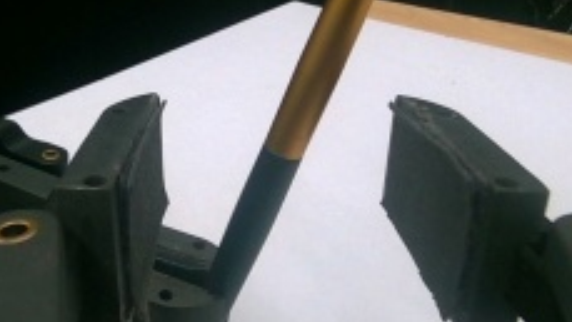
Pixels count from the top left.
I'd like the distance from the camera to the spot @ (305,93). [cm] Reply in plain English.

Approximately 9.1 centimetres.

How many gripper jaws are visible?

Two gripper jaws are visible.

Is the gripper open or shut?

The gripper is open.

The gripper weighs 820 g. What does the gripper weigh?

The gripper weighs 820 g.

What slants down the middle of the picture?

A gold-brown and dark rod

